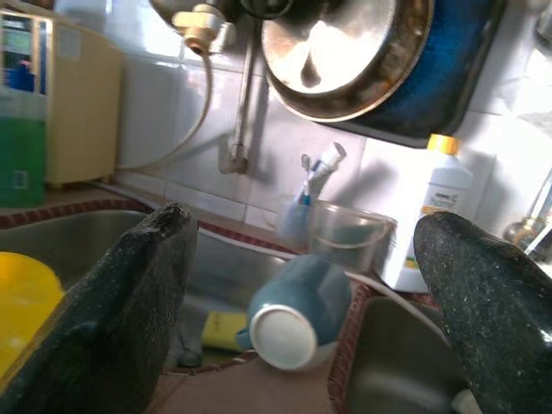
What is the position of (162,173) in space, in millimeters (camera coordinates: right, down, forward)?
(-238, -58, 719)

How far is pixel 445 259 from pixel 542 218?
0.505 m

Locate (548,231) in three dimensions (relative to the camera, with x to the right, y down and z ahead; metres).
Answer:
(0.347, 0.039, 0.444)

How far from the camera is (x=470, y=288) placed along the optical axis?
0.252 ft

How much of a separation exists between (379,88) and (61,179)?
55.1cm

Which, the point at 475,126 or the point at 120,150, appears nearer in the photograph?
the point at 475,126

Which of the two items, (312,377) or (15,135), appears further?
(15,135)

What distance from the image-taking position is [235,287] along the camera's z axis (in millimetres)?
599

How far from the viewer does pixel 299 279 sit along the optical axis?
0.309 m

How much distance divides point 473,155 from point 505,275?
0.532 metres

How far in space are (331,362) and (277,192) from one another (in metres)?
0.366

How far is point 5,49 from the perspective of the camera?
1.899 ft

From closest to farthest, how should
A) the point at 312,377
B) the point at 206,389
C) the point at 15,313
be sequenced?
the point at 15,313
the point at 206,389
the point at 312,377

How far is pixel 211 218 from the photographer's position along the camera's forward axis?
658 millimetres

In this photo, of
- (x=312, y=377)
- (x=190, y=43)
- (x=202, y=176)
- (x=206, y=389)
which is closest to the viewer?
(x=206, y=389)

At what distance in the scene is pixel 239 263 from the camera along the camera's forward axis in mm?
587

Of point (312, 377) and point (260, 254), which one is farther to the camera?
point (260, 254)

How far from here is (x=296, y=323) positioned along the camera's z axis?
10.55 inches

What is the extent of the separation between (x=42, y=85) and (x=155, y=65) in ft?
0.680

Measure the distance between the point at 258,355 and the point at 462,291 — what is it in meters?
0.262

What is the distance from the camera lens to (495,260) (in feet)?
0.234

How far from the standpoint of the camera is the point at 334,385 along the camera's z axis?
0.292 m

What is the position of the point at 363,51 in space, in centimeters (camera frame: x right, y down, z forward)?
(11.7, -20.4, 47.0)
